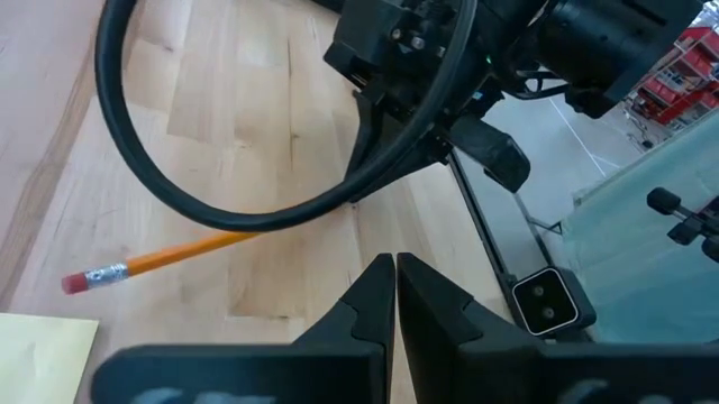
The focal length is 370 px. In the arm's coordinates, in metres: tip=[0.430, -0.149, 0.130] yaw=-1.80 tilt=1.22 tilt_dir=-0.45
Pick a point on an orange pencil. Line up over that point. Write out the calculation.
Orange pencil: pixel (133, 269)
Where the gripper would land: (268, 388)
Offset right in the picture ~ -0.077 m
Offset up in the picture ~ 0.035 m
Picture right, in the arm's axes = (cos(yaw), sin(yaw)) = (cos(-1.80), sin(-1.80)) = (-0.227, -0.974)
Picture up, in the arm's axes = (-sin(yaw), cos(yaw)) = (0.974, -0.227)
Move = offset right * picture right + offset up * picture up = -0.077 * (-0.227, -0.974) + 0.035 * (0.974, -0.227) = (0.052, 0.067) m
New position = tip + move = (0.430, -0.149) + (0.052, 0.067) = (0.482, -0.082) m
Length of the move = sqrt(0.052**2 + 0.067**2) = 0.085 m
Lined up already (within 0.02 m)? 0.085 >= 0.02, so no
